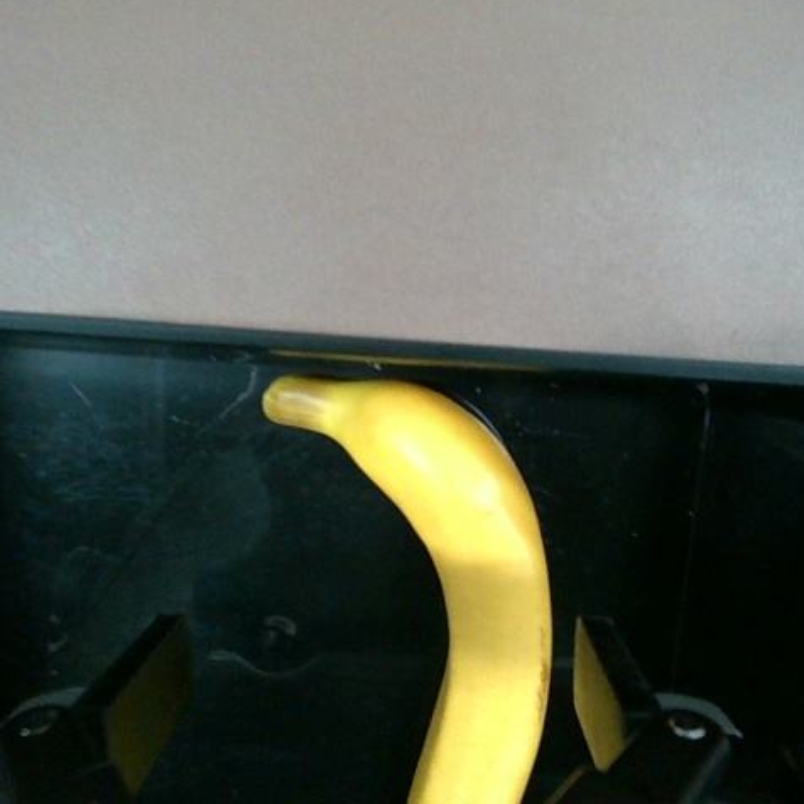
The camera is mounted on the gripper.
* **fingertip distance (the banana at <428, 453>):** 58 mm
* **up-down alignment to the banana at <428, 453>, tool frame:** 45 mm up
